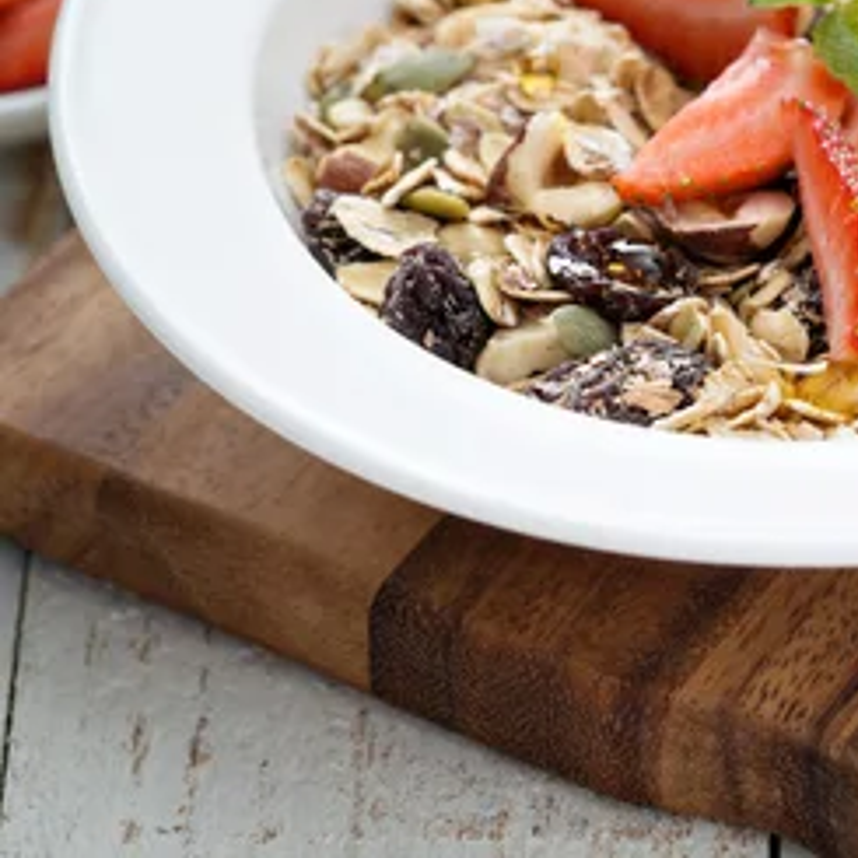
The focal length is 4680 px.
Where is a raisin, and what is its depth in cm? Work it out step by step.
Position in the image: (625, 383)
Opposite edges: (527, 393), (709, 372)
Apparent size = √((709 - 527)² + (393 - 372)²) = 183 px
Physical size ≈ 2.0 cm
Distance = focal length · physical size / apparent size = 4680 · 2.0 / 183 = 51.1 cm
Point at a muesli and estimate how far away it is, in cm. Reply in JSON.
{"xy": [765, 176], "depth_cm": 54.8}
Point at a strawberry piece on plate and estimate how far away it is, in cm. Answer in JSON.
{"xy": [856, 246], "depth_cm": 53.4}
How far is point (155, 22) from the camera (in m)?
0.559
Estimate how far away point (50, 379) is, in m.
0.556
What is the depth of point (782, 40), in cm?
56.1
